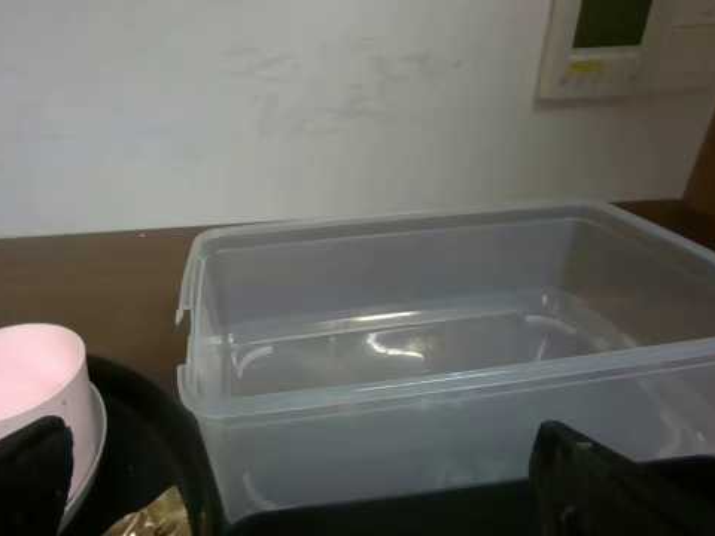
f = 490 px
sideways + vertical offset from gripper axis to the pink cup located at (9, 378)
0.161 m left, then 0.097 m down.
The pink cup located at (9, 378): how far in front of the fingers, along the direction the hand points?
0.144 m.
